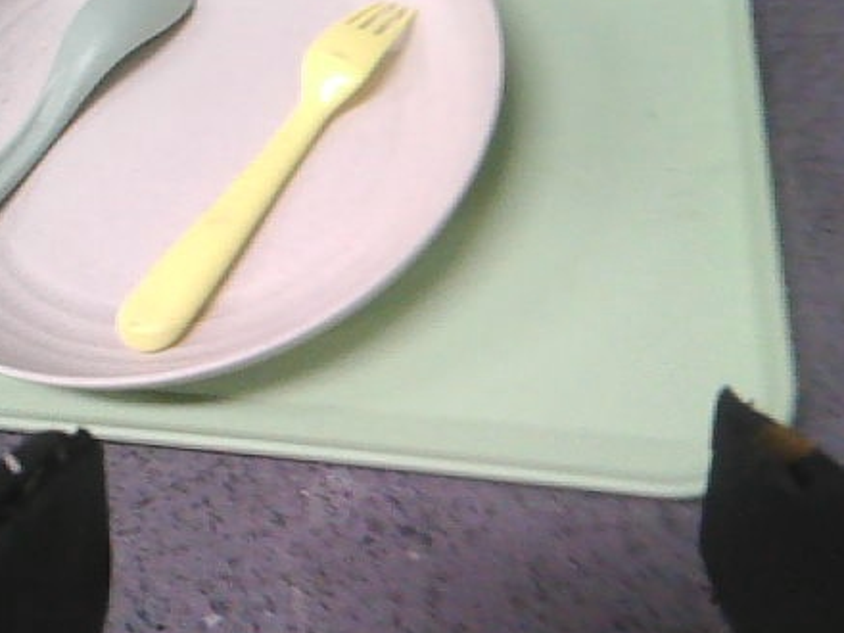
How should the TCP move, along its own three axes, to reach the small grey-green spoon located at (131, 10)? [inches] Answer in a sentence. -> In gripper coordinates, the offset from the fingertips to the small grey-green spoon located at (131, 10) is 4 in left, 1 in up and 10 in forward.
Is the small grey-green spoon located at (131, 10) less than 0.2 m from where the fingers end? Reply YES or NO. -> NO.
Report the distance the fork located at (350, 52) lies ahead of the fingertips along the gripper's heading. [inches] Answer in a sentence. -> The fork located at (350, 52) lies ahead of the gripper tips, along the gripper axis, by 9 in.
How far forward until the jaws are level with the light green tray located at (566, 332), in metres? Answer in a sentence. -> Along the tool axis, the light green tray located at (566, 332) sits beyond the tool tip by 0.15 m.
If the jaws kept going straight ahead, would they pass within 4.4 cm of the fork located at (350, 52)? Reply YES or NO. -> YES.
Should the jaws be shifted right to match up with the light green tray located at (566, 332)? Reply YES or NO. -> YES.
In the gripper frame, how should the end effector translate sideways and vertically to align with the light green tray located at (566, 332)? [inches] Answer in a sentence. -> The alignment correction needed for the light green tray located at (566, 332) in the gripper's frame is 2 in right and 2 in down.
